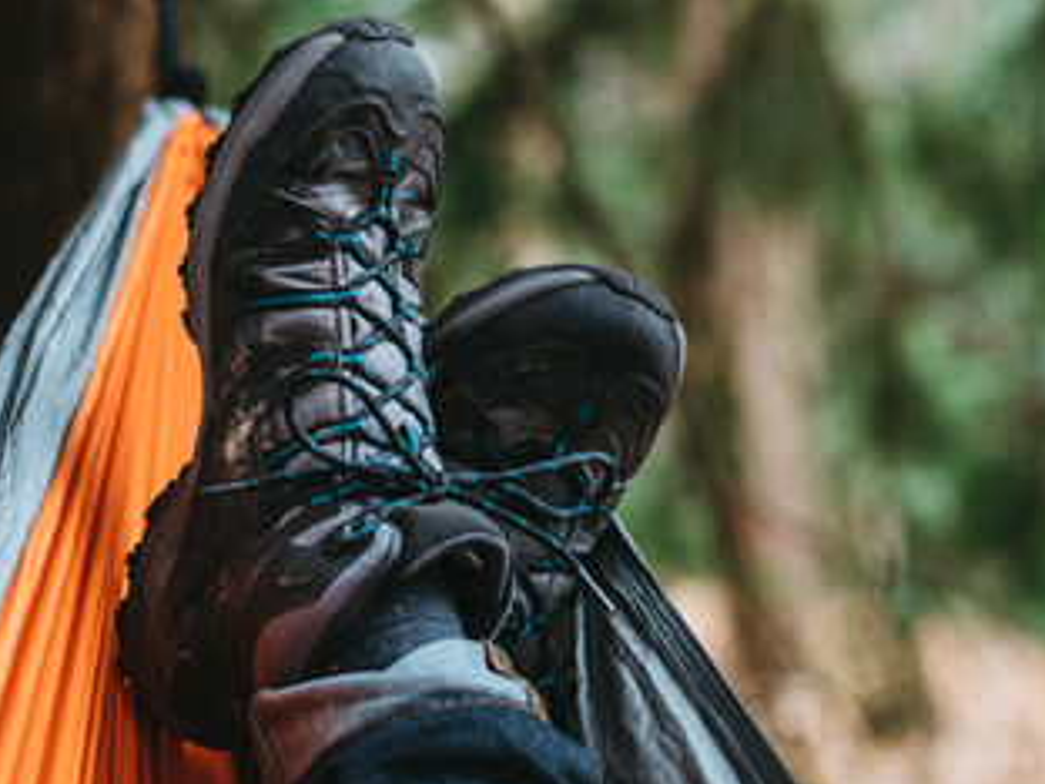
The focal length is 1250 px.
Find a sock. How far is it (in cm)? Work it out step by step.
Location: (393, 628)
Edges: (313, 675), (447, 594)
Apparent size = sqrt((447 - 313)^2 + (675 - 594)^2) = 157 px
Physical size ≈ 5.6 cm
Distance from the camera = focal length * physical size / apparent size = 1250 * 5.6 / 157 = 44.6 cm
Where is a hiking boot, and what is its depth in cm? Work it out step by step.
Location: (303, 390)
Edges: (242, 745), (363, 21)
Apparent size = sqrt((363 - 242)^2 + (745 - 21)^2) = 734 px
Physical size ≈ 29.2 cm
Distance from the camera = focal length * physical size / apparent size = 1250 * 29.2 / 734 = 49.7 cm
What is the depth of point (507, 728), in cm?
40.2
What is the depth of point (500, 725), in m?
0.402
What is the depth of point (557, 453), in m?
0.581
